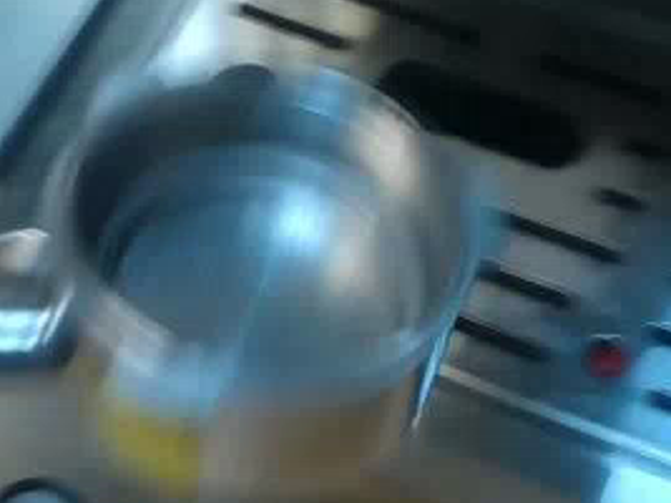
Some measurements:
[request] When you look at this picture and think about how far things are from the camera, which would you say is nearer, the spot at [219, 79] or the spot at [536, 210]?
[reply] the spot at [219, 79]
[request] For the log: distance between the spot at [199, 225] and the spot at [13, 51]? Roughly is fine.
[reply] ~203 mm
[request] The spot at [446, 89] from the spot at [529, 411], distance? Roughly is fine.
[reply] ~93 mm
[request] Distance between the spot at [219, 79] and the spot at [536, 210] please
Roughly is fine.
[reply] ~162 mm
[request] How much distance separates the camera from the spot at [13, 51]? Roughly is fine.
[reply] ~425 mm
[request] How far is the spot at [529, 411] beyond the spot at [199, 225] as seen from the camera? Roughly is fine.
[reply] ~112 mm
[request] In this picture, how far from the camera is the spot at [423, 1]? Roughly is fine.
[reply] ~412 mm
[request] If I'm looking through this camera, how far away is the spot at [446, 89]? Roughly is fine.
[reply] ~399 mm
